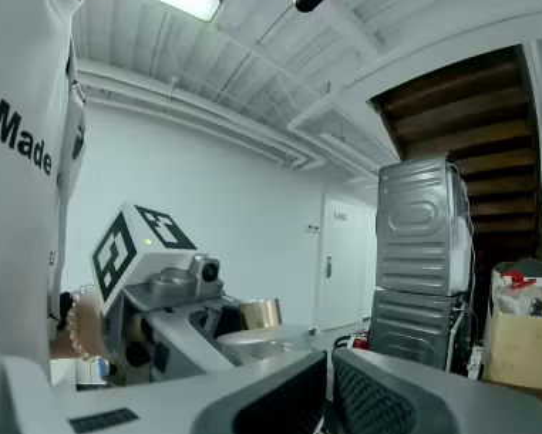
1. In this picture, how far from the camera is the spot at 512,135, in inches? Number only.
39.0
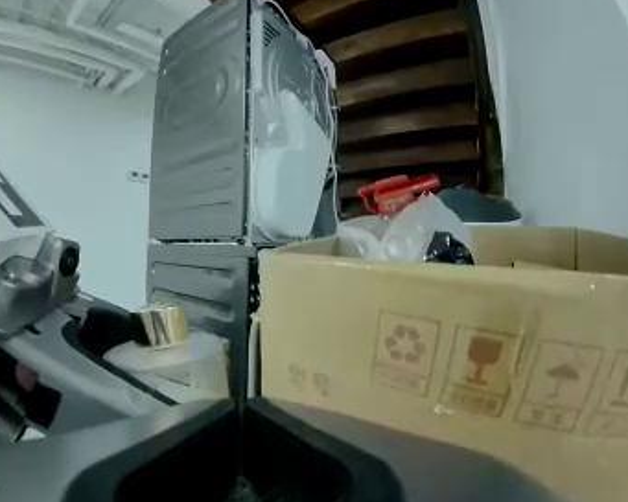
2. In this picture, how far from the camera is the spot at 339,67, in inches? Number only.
61.1
